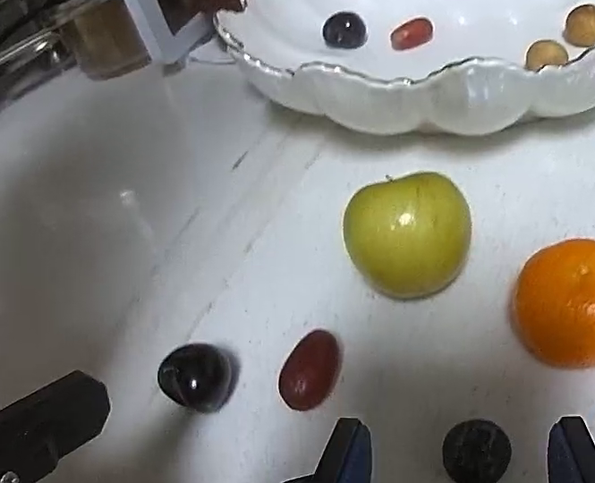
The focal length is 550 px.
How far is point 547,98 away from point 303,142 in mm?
143

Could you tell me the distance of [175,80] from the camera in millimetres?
443

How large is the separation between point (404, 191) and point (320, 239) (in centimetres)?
7.0

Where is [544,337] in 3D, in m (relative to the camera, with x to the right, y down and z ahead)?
(0.078, 0.031, 0.162)

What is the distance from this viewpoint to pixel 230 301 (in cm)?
24.8

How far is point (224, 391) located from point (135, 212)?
16.0cm

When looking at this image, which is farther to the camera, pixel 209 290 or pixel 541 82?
pixel 209 290

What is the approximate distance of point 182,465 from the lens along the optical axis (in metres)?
0.200

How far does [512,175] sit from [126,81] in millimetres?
379

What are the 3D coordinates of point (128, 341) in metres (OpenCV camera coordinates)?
(-0.083, 0.045, 0.255)

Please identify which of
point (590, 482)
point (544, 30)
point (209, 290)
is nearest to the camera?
point (590, 482)

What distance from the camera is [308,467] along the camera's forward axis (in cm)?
18.2

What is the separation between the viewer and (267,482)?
0.183 meters

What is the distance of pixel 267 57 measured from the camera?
315mm

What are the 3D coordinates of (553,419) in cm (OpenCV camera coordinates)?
(8.2, 5.9, 16.0)

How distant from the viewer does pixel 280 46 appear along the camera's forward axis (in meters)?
0.341

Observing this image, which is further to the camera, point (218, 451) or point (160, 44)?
point (160, 44)

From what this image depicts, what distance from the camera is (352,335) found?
21.2 centimetres

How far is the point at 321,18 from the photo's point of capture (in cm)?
37.5

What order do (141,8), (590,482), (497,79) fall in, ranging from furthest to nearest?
(141,8) → (497,79) → (590,482)

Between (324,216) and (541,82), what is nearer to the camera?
(541,82)

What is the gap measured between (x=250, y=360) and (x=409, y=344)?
0.217ft

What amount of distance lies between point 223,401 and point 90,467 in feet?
0.232
